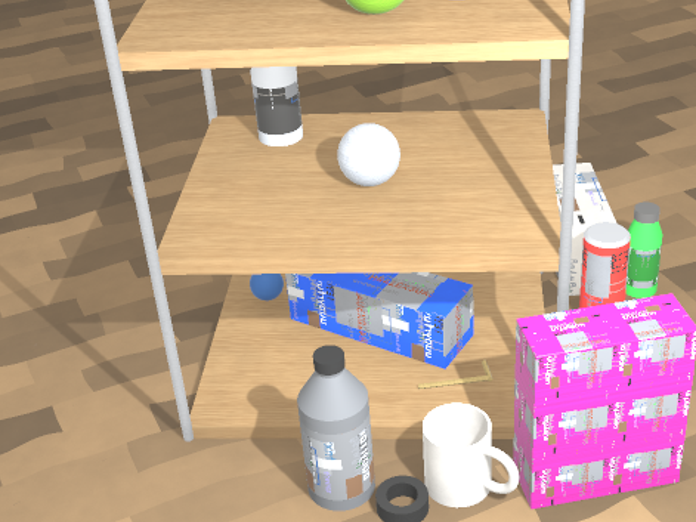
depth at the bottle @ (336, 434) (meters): 1.056
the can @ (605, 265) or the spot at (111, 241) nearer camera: can @ (605, 265)
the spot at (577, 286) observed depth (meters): 1.382
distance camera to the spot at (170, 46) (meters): 0.973
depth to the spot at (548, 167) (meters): 1.191
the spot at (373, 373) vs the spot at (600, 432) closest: spot at (600, 432)
